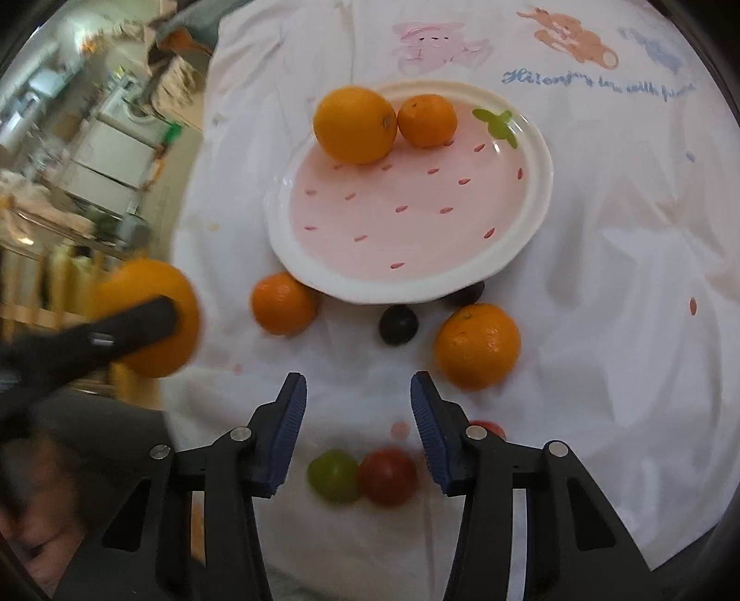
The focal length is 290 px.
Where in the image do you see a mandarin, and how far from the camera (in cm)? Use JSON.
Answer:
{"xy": [427, 120], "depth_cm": 16.1}

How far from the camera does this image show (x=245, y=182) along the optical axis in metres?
0.23

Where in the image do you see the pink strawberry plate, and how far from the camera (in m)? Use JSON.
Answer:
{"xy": [531, 222], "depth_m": 0.121}

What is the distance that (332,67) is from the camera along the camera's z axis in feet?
0.78

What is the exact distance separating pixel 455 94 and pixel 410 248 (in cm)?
13.7

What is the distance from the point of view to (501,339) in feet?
0.38

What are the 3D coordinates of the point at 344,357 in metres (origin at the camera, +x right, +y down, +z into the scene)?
(-0.009, 0.029, 0.168)

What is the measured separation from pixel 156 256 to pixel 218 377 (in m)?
1.55

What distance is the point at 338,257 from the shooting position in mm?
183

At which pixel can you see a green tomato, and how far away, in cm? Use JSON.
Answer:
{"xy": [333, 476], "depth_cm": 12.7}

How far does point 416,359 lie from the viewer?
15.2cm

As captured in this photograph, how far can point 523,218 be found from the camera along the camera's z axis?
127 millimetres

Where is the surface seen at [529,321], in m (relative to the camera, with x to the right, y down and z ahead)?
(0.091, 0.007, 0.132)

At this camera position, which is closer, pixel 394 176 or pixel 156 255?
pixel 394 176

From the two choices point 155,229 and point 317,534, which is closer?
point 317,534

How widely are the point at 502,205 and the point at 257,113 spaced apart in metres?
0.28

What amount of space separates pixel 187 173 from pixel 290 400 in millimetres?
1858

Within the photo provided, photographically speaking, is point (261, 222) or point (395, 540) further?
point (261, 222)

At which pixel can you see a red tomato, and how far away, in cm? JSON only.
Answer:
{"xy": [387, 476], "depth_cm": 11.8}

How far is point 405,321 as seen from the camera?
0.16 meters

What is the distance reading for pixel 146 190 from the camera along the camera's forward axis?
1.71 m
